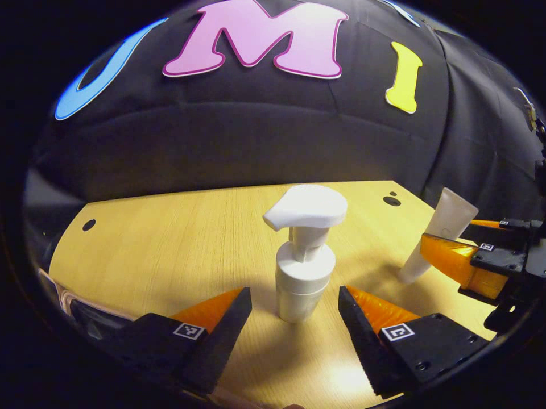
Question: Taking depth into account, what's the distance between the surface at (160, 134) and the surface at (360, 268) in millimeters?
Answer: 483

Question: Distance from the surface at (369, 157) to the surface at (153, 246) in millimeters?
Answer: 587

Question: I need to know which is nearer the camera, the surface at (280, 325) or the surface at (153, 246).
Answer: surface at (280, 325)

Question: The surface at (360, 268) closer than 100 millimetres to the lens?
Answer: No.

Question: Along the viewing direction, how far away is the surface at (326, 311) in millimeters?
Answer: 194

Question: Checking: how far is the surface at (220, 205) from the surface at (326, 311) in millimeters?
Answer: 326

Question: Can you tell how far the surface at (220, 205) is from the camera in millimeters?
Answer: 411

